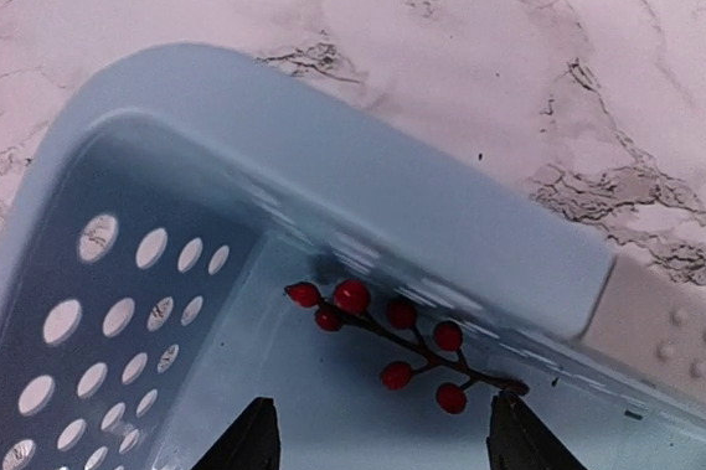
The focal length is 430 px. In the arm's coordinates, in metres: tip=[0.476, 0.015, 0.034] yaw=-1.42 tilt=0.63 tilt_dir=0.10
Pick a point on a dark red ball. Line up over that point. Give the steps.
Dark red ball: pixel (400, 311)
Spot straight below the gripper: (381, 396)
Offset right in the picture: about 0.005 m
Offset up in the picture: about 0.025 m
Picture right, in the arm's axes = (cos(yaw), sin(yaw)) = (cos(-1.42), sin(-1.42)) = (0.150, -0.989)
Picture up, in the arm's axes = (-sin(yaw), cos(yaw)) = (0.989, 0.150)
Move = offset right * picture right + offset up * picture up = 0.005 * (0.150, -0.989) + 0.025 * (0.989, 0.150) = (0.025, -0.001) m
Target = tip + move = (0.476, 0.015) + (0.025, -0.001) = (0.501, 0.014) m
Distance to move = sqrt(0.025^2 + (-0.001)^2) = 0.025 m
Lined up already (within 0.02 m)? 0.025 >= 0.02, so no
